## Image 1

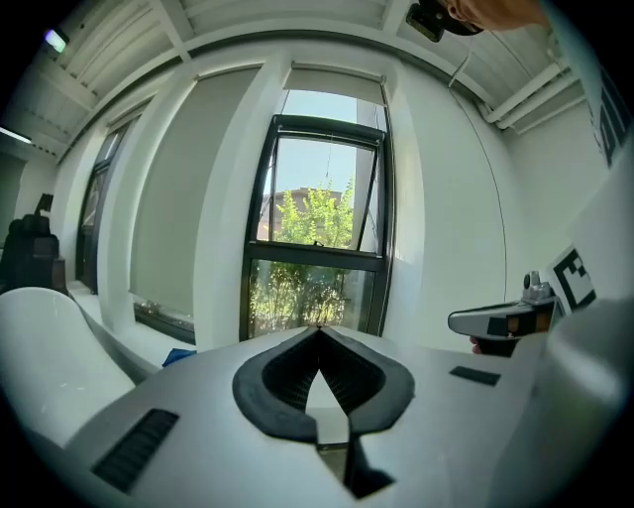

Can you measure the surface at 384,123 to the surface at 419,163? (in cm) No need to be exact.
54 cm.
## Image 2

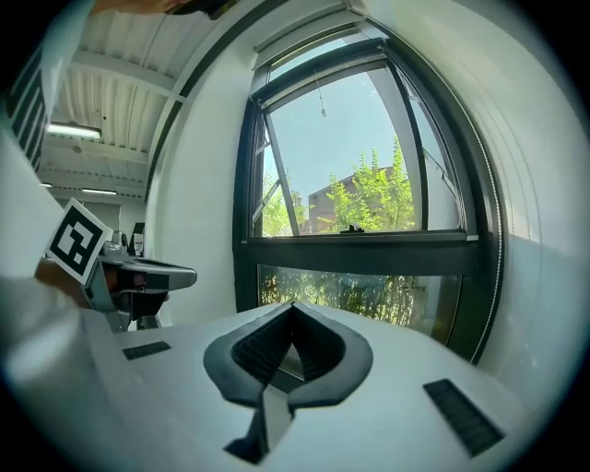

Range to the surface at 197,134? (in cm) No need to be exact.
39 cm.
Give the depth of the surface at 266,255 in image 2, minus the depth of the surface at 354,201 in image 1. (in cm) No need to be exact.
-44 cm.
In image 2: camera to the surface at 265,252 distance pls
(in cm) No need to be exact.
49 cm.
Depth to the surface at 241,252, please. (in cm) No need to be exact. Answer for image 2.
54 cm.
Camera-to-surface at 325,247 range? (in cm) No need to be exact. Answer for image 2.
37 cm.
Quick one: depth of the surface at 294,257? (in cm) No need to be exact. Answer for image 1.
76 cm.
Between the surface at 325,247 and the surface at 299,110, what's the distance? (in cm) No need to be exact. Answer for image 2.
71 cm.
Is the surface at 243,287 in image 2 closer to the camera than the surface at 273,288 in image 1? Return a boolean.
True
